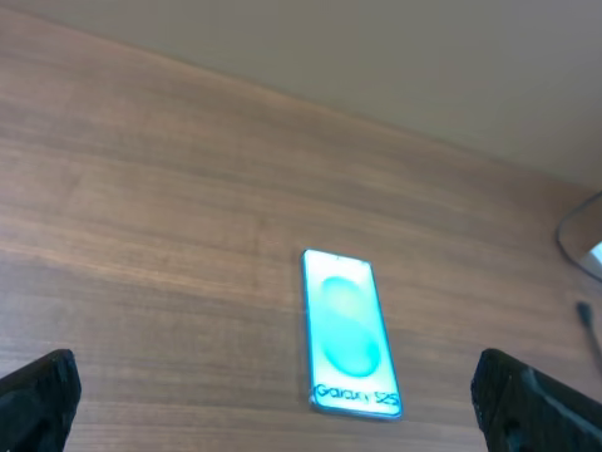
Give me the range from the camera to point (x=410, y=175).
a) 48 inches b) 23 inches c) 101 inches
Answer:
b)
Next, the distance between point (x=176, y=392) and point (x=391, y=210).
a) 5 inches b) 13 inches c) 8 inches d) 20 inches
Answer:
b)
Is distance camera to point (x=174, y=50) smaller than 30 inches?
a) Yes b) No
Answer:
a)
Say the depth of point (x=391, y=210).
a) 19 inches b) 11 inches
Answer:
a)
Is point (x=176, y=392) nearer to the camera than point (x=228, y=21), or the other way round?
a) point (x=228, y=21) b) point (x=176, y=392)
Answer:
b)
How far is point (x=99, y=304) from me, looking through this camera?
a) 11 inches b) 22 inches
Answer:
a)
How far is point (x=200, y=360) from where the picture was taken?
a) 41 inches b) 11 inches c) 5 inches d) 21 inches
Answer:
b)
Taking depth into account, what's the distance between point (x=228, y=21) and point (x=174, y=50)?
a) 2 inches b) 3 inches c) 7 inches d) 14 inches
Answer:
b)
